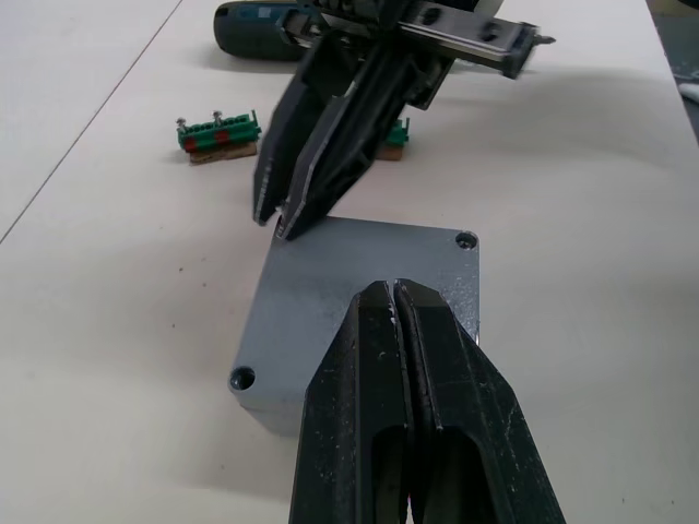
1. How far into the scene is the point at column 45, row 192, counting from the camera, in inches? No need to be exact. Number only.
10
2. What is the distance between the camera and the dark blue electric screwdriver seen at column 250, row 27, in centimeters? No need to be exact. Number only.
31
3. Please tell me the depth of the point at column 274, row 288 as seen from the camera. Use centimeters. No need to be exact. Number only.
14
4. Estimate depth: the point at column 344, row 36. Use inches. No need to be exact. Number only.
6
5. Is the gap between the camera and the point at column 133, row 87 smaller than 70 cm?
yes
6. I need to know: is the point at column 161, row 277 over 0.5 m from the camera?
no
